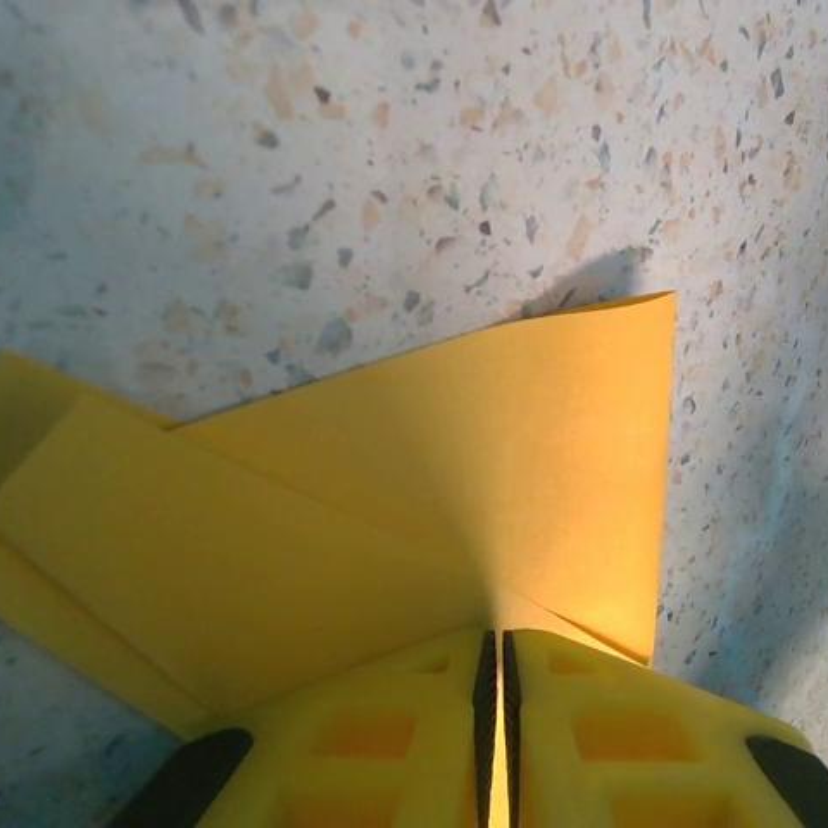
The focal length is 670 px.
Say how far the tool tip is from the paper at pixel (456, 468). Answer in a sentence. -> From the end effector fingertips to the paper at pixel (456, 468) it is 0.032 m.
